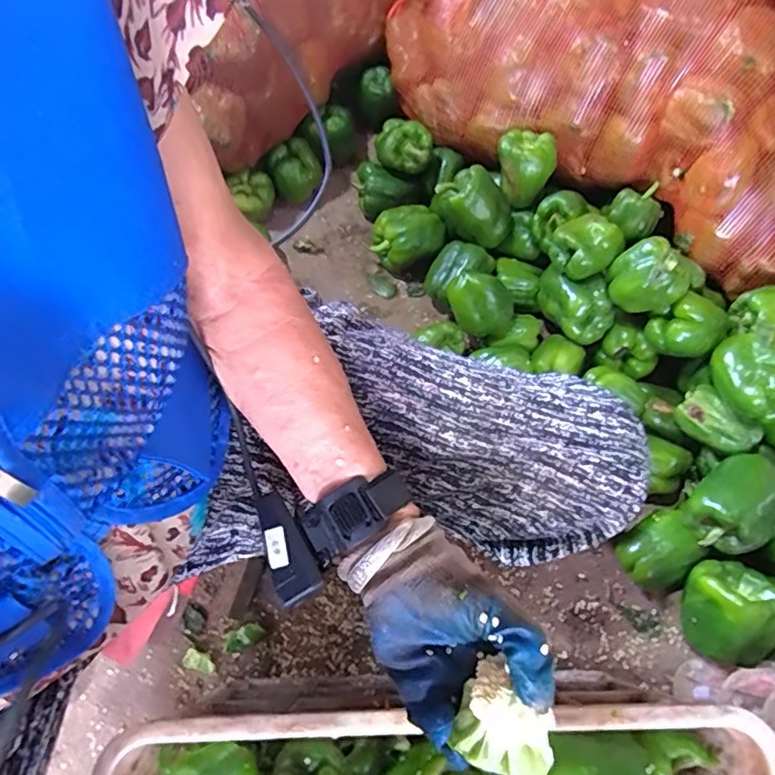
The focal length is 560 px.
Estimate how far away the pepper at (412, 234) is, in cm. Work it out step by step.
Opposite edges: (371, 238), (445, 238)
True size ≈ 11.6 cm
Size in pixels = 445 − 371 = 74 px
Distance from the camera = focal length × true size / size in pixels = 560 × 11.6 / 74 = 87.8 cm
